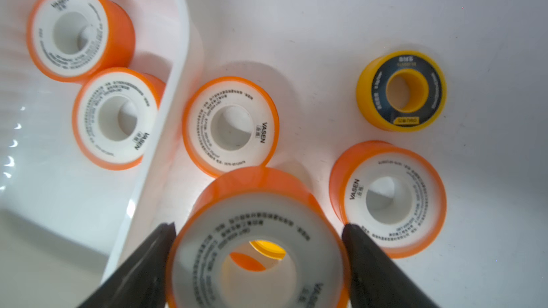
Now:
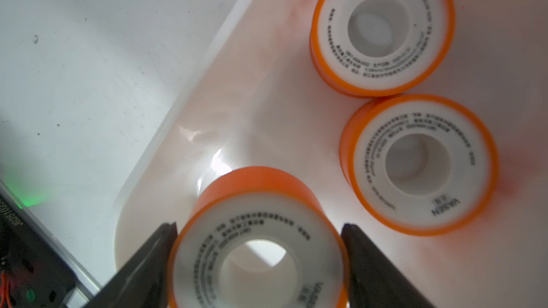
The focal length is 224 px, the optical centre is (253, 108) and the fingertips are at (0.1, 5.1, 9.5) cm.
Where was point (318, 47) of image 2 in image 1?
[38, 58]
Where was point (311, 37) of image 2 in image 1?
[30, 52]
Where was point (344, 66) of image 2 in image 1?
[58, 66]
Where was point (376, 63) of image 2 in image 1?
[76, 57]
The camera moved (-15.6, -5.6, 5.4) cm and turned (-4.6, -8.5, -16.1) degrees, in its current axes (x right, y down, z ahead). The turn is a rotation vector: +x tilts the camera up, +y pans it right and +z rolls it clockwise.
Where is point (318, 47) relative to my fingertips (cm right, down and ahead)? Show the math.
In image 1: (38, 58)
Lens distortion: small
Without the rotation = (38, 58) rotated by (4.6, 8.5, 16.1) degrees = (111, -3)
Shift in x = 111 - 318 = -207 px
Pixels from centre = 111 - 253 = -142 px
Depth = (focal length * move right - pixels from centre * move ahead) / shift = (224 * (-15.6) - (-142) * 5.4) / (-207) = (-3494.4 - (-766.8)) / (-207) = -2727.6 / (-207) = 13.2 cm
Right of the camera ~ 3.8 cm
Down from the camera ~ -3.3 cm
Offset = (right, down, depth) - fingertips = (3.8, -3.3, 13.2) - (0.1, 5.1, 9.5) = (3.7, -8.4, 3.7) cm
Between the fingers? no
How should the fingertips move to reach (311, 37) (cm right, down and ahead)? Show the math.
In image 1: (30, 52)
Lens distortion: small
Without the rotation = (30, 52) rotated by (4.6, 8.5, 16.1) degrees = (105, -10)
Shift in x = 105 - 311 = -206 px
Pixels from centre = 105 - 253 = -148 px
Depth = (focal length * move right - pixels from centre * move ahead) / shift = (224 * (-15.6) - (-148) * 5.4) / (-206) = (-3494.4 - (-799.2)) / (-206) = -2695.2 / (-206) = 13.1 cm
Right of the camera ~ 3.4 cm
Down from the camera ~ -3.9 cm
Offset = (right, down, depth) - fingertips = (3.4, -3.9, 13.1) - (0.1, 5.1, 9.5) = (3.3, -9.0, 3.6) cm
Between the fingers? no
